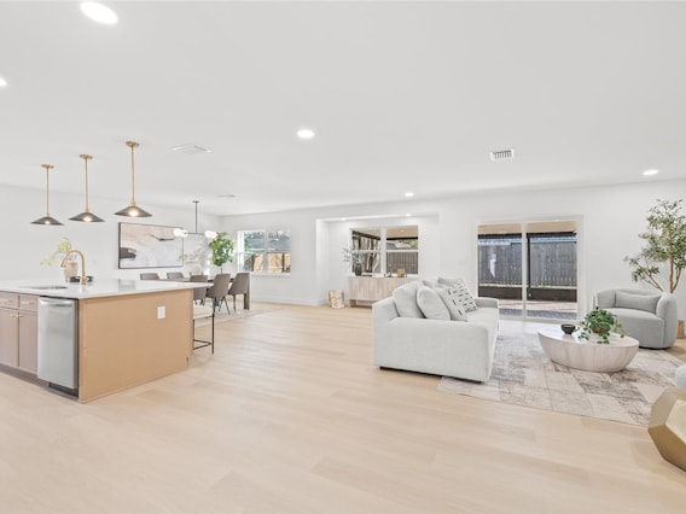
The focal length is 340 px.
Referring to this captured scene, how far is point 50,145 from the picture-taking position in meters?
3.85

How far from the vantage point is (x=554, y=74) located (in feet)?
7.61

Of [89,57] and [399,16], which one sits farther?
[89,57]

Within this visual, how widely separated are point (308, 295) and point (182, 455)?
6719mm

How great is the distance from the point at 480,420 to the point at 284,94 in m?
2.88

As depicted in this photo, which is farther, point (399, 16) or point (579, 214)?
point (579, 214)

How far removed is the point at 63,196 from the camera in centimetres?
663

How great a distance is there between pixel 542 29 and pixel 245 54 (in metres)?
1.72

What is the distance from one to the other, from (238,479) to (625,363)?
380cm

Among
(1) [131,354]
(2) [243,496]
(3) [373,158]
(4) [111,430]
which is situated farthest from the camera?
(3) [373,158]

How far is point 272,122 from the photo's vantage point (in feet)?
10.5

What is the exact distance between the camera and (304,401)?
9.64ft

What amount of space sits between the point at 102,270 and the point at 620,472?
863 cm

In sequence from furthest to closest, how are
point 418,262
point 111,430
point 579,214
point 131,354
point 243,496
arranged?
point 418,262 > point 579,214 > point 131,354 > point 111,430 > point 243,496

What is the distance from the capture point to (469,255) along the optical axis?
6.85 metres

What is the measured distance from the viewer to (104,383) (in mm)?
3072

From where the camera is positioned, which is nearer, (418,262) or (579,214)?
(579,214)

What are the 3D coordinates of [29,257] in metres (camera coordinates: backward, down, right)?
(-6.28, 0.01, -5.60)

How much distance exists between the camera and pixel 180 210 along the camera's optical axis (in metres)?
8.90

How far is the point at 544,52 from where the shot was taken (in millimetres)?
2069

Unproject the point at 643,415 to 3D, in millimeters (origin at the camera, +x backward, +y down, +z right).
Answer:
(-2574, 1206, 2282)

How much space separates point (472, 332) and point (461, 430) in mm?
1032

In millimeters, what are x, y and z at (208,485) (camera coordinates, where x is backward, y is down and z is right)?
(-1859, 1225, -718)
